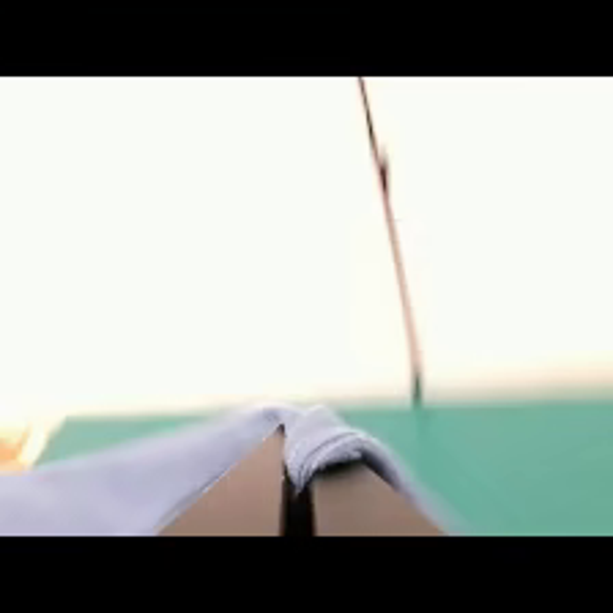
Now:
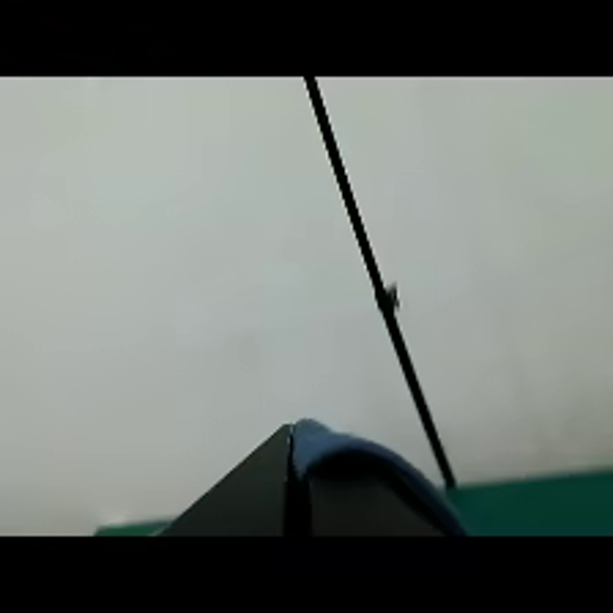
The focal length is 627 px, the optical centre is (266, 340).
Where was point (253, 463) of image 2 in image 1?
on the gripper
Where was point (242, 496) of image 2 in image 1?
on the gripper
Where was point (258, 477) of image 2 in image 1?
on the gripper
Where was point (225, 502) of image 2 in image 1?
on the gripper
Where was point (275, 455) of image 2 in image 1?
on the gripper
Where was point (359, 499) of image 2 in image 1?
on the gripper
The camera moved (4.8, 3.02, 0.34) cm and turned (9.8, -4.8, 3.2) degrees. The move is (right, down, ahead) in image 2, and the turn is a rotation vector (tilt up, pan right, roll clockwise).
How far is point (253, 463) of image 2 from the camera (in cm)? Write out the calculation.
Same point in image 1: it moves with the camera, so can't triangulate
Depth: about 13.6 cm
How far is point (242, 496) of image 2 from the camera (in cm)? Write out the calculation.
Same point in image 1: it moves with the camera, so can't triangulate
Depth: about 11.9 cm
